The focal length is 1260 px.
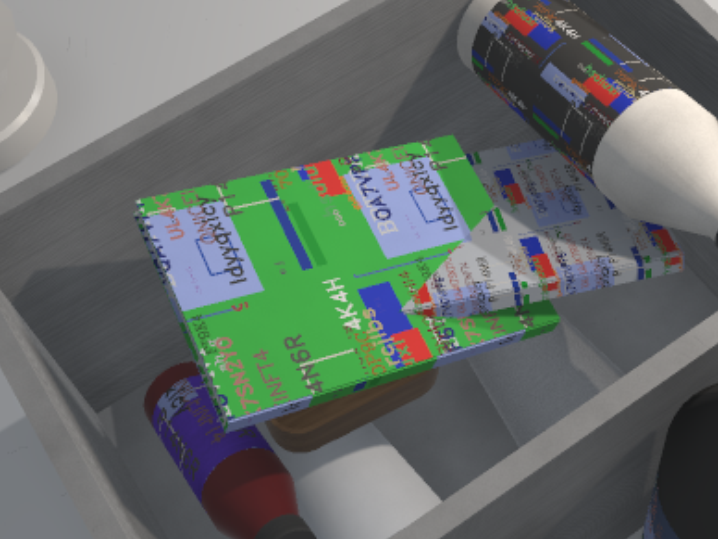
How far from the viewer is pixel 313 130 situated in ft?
2.298

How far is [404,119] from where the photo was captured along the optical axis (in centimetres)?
74.3

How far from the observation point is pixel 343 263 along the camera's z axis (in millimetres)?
622

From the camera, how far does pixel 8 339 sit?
22.80 inches

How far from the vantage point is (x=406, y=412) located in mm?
773

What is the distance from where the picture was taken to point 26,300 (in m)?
0.673

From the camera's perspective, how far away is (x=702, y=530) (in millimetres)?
538

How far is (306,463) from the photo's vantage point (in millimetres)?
689
